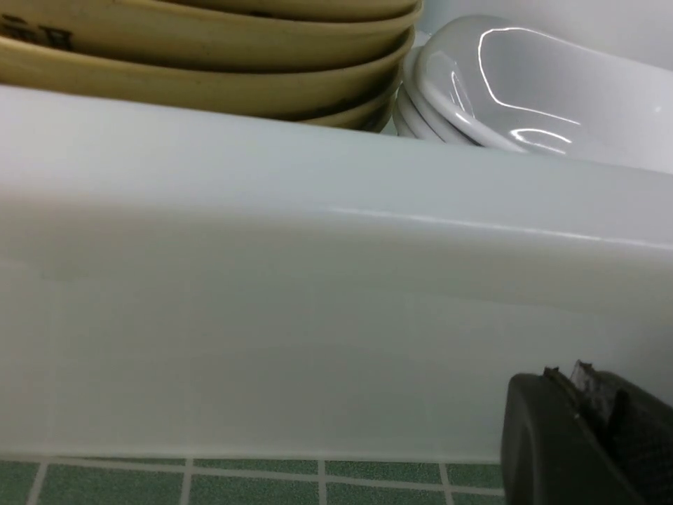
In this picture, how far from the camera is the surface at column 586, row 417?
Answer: 0.100 m
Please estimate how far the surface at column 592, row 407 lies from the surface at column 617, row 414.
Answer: 0.004 m
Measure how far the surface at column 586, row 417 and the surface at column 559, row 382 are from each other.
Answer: 0.011 m
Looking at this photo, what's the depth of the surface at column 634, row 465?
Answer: 0.092 m
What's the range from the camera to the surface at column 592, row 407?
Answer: 0.102 m
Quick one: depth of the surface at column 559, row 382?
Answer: 0.110 m
